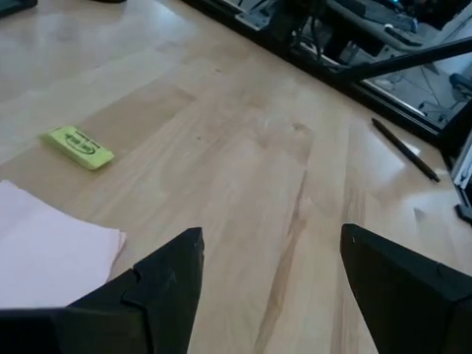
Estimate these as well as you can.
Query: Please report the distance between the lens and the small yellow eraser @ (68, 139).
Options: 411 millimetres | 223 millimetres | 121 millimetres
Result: 223 millimetres
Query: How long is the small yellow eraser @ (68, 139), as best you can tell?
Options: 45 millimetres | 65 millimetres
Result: 45 millimetres
